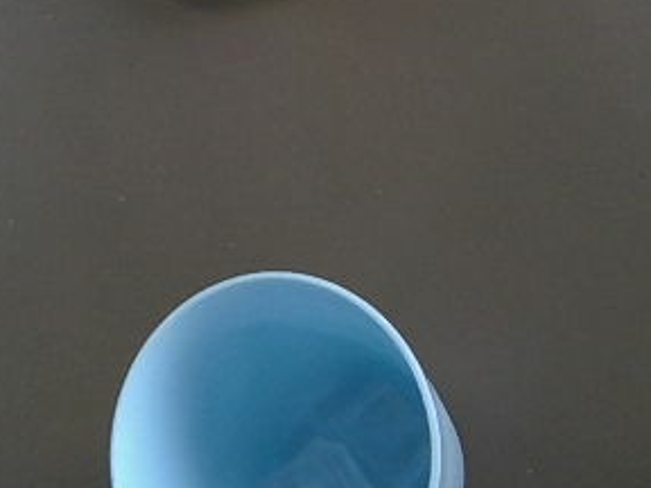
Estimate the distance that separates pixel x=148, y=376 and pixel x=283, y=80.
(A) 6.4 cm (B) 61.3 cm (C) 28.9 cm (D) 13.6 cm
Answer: (D)
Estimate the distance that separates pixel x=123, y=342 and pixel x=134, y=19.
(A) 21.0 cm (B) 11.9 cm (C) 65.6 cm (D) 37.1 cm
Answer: (B)
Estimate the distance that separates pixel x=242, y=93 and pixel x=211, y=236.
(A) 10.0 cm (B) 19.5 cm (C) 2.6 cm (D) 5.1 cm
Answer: (D)
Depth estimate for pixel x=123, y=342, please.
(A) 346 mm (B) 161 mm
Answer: (A)
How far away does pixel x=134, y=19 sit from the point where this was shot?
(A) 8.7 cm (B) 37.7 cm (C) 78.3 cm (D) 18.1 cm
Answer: (B)
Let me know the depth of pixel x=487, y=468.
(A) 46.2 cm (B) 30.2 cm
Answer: (B)
